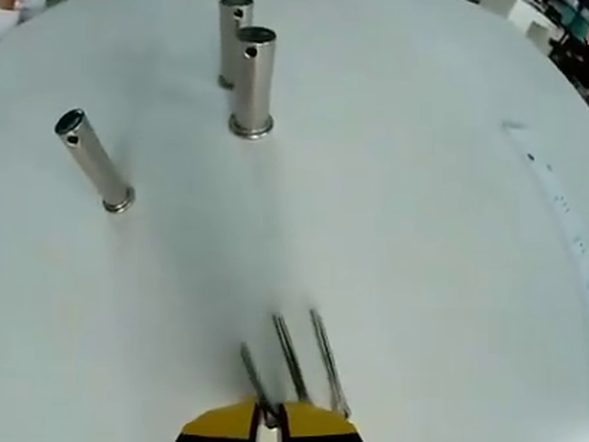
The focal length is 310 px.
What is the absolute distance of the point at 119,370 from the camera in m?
0.107

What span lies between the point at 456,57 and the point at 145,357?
1.374ft

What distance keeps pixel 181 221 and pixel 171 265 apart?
2.3 centimetres

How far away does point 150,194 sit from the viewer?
0.150 metres

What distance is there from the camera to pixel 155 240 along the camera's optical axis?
13.8 cm

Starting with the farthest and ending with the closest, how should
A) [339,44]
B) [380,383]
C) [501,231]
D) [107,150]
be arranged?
[339,44] > [501,231] > [107,150] > [380,383]

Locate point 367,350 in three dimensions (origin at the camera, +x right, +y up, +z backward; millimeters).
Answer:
(35, -58, -131)

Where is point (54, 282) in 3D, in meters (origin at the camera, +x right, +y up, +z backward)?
(-0.122, -0.027, -0.119)

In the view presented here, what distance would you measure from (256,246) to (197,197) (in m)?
0.041

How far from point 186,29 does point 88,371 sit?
11.16 inches

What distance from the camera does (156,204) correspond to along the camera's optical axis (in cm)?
14.8

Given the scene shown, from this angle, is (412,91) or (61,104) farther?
(412,91)

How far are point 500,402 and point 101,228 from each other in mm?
246

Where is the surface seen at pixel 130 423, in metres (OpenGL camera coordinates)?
(-0.070, -0.087, -0.097)

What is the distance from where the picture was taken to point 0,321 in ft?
0.333

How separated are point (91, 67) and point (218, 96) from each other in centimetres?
13.3

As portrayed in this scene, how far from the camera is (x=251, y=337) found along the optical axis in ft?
0.411

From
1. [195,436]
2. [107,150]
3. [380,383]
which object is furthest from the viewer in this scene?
[107,150]

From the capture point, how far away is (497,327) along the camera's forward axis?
14.7 centimetres

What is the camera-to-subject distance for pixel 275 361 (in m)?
0.122

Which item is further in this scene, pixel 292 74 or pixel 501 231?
pixel 292 74

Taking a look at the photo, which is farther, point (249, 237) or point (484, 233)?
point (484, 233)

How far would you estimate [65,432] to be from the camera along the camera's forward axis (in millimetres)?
86
